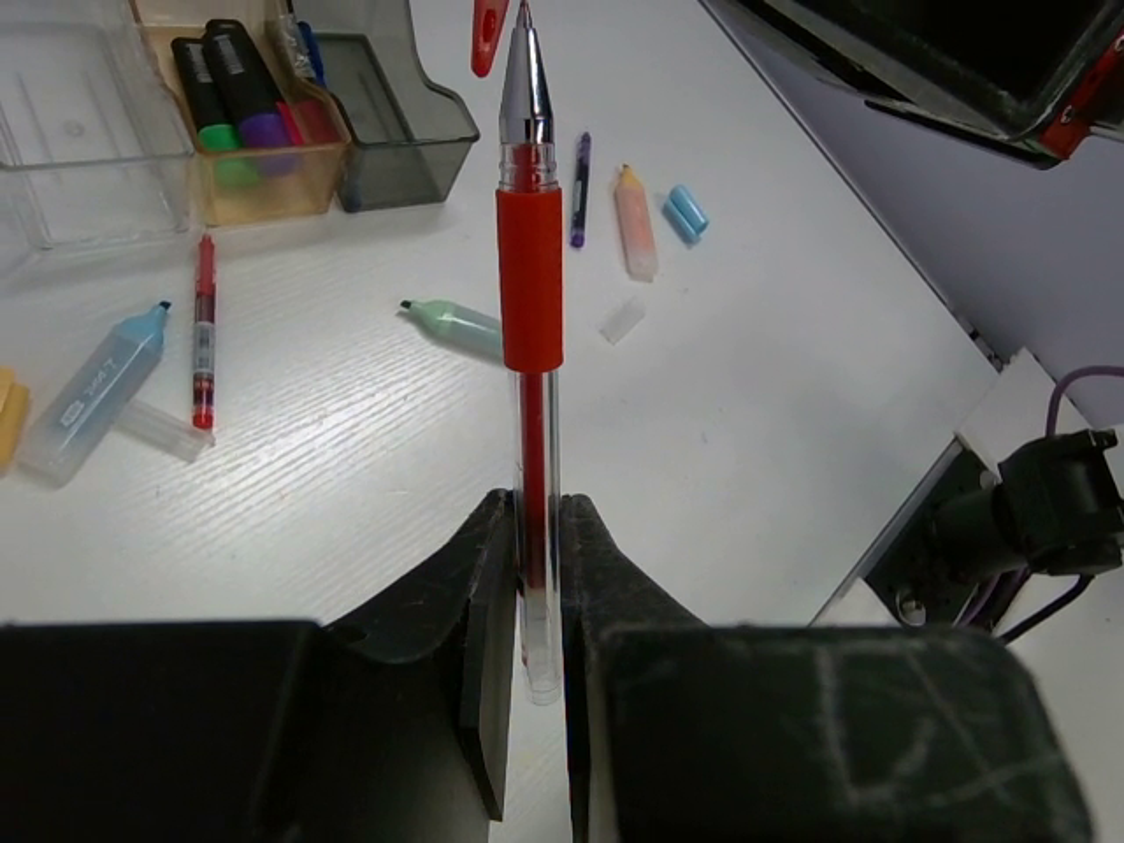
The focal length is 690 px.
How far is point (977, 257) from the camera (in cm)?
70.0
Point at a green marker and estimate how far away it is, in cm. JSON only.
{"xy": [459, 325], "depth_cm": 42.2}
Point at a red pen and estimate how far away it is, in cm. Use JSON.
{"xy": [204, 281], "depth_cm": 36.7}
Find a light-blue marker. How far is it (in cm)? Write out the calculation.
Location: (79, 417)
Endpoints: (36, 471), (168, 303)
Apparent size = √((168 - 36)² + (471 - 303)²) = 214 px
Physical size ≈ 10.2 cm
Depth = focal length × physical size / apparent size = 690 × 10.2 / 214 = 32.9 cm
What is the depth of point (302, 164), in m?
0.372
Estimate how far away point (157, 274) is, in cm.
36.5
